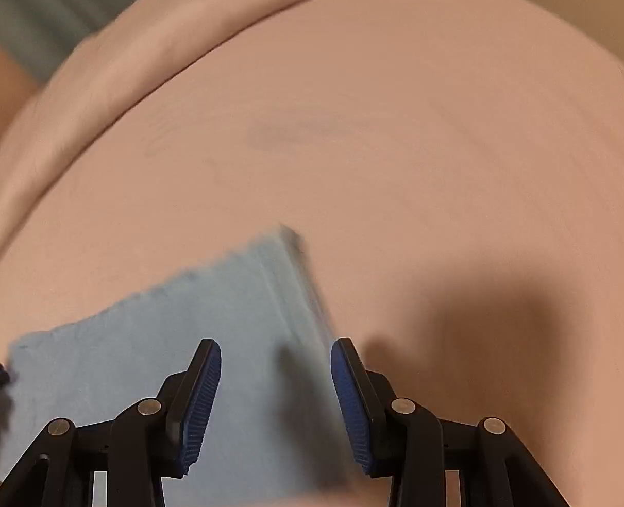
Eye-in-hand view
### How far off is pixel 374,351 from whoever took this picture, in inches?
Roughly 6.8 inches.

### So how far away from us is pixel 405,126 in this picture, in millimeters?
Roughly 238 millimeters.

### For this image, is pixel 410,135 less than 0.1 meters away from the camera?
No.

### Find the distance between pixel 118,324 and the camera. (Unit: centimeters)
Roughly 24.0 centimeters.

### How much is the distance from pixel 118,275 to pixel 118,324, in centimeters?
Roughly 5.3 centimeters.

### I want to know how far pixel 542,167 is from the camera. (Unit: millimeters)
Roughly 188 millimeters.

